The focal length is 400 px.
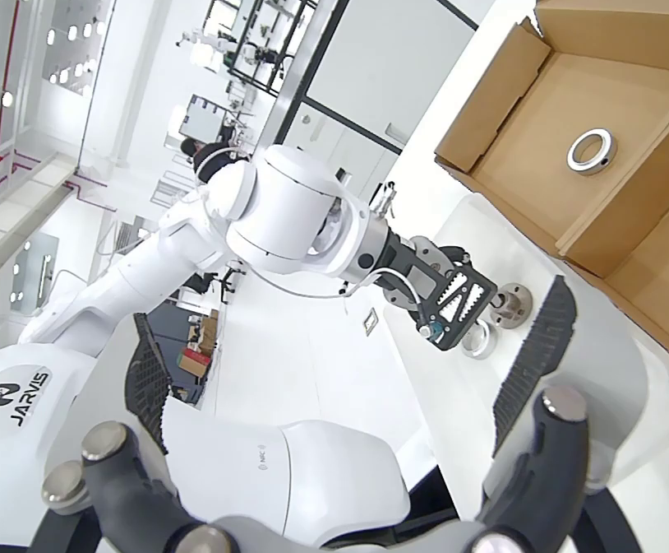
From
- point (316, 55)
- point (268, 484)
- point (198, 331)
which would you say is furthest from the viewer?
point (198, 331)

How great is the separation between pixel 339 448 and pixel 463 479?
0.19 metres

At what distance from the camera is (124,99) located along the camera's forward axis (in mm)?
5762

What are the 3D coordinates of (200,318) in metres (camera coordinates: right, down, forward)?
(-1.824, 0.565, 5.263)

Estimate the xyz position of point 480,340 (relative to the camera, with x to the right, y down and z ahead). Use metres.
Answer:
(0.177, 0.082, 0.486)

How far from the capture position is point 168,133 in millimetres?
5897

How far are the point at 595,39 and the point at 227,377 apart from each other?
4.58 metres

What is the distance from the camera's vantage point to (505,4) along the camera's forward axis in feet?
2.30

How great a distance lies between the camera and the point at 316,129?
1042 millimetres

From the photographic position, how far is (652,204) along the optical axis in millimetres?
328

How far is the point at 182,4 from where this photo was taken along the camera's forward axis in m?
5.39

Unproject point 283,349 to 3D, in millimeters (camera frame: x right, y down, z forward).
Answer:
(-472, 622, 3321)

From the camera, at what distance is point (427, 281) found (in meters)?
0.34

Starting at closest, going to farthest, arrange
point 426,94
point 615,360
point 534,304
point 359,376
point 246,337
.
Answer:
point 615,360 → point 534,304 → point 426,94 → point 359,376 → point 246,337

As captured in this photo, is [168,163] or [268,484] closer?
[268,484]

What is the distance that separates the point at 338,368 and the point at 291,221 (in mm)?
2099

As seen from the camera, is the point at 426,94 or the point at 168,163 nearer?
the point at 426,94

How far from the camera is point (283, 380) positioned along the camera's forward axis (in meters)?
3.12

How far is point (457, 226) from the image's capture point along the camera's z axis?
2.021ft

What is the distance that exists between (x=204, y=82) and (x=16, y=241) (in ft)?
10.69

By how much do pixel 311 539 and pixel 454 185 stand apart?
1.848 ft

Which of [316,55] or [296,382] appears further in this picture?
[296,382]

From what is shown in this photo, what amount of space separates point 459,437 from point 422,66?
3.086ft
